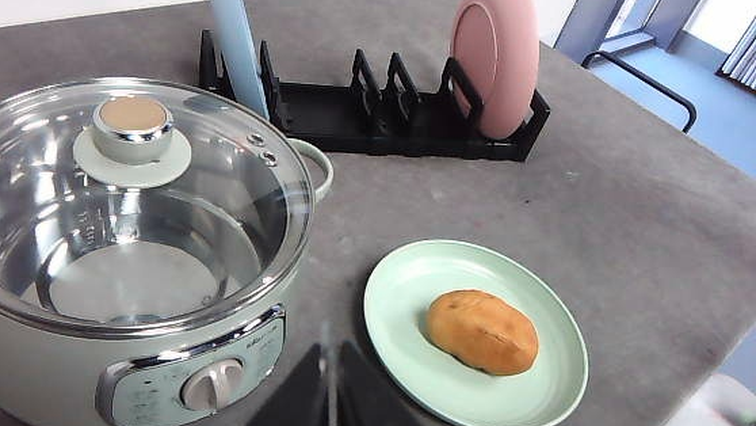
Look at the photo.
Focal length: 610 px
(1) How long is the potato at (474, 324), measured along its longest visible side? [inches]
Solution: It comes to about 3.6 in.
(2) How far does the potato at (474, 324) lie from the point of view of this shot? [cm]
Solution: It's about 50.6 cm away.
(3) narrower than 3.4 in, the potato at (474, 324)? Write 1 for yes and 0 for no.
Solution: 1
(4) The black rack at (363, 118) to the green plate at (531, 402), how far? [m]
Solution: I get 0.396 m.
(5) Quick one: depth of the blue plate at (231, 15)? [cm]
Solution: Estimated at 55.9 cm.
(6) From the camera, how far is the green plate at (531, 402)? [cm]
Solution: Estimated at 51.6 cm.
